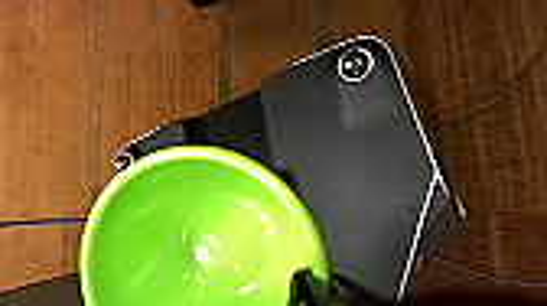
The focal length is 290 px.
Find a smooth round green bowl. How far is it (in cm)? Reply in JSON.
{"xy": [200, 239], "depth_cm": 15.8}
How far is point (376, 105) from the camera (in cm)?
43.7
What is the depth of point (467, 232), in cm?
61.6
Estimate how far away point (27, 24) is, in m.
1.367
